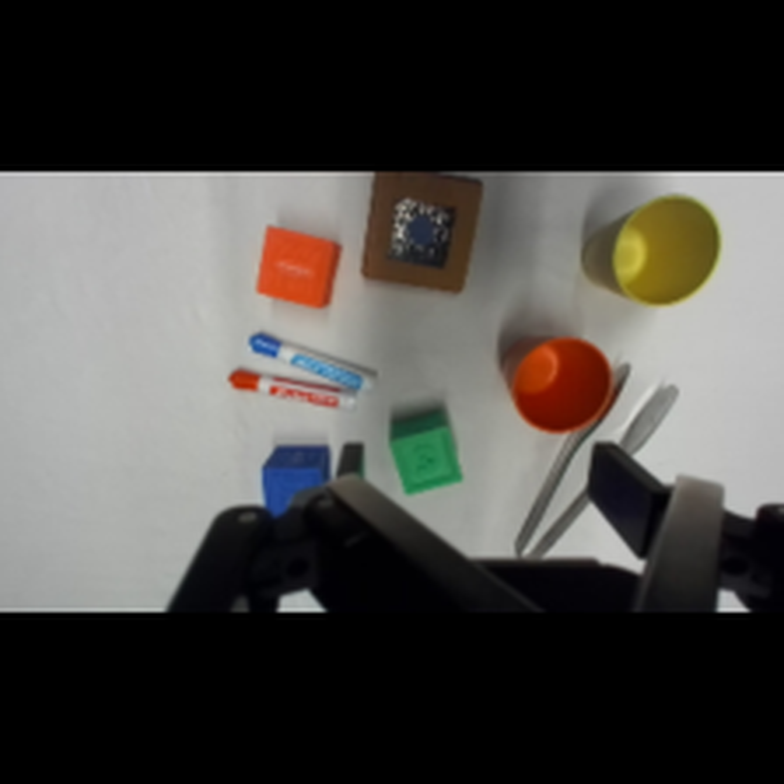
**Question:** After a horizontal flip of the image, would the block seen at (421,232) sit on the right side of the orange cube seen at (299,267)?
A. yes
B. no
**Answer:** B

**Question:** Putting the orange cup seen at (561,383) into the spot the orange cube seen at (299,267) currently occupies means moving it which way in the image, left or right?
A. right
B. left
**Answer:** B

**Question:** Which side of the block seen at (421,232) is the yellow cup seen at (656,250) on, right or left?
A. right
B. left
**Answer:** A

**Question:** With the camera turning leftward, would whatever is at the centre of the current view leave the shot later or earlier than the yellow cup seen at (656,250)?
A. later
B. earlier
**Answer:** A

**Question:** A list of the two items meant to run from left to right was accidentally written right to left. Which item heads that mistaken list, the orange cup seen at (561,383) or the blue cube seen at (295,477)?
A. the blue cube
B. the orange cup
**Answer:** B

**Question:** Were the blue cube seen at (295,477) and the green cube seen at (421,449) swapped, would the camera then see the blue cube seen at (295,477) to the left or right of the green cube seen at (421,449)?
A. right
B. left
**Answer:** A

